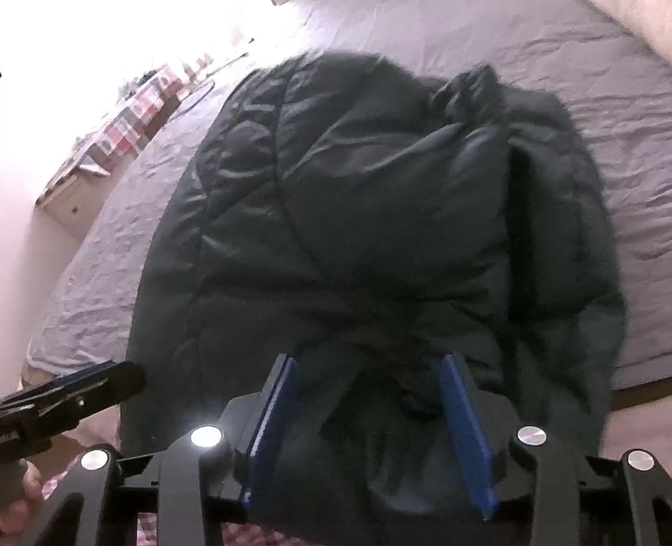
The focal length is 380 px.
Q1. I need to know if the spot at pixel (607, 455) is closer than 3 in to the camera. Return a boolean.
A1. False

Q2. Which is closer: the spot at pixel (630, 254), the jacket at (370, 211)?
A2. The jacket at (370, 211)

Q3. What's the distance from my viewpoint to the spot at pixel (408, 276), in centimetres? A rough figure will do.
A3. 15 cm

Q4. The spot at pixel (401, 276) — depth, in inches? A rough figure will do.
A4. 6 in

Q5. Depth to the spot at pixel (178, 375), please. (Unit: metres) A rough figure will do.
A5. 0.18 m

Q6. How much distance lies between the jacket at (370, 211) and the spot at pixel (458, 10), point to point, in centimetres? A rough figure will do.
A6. 65 cm

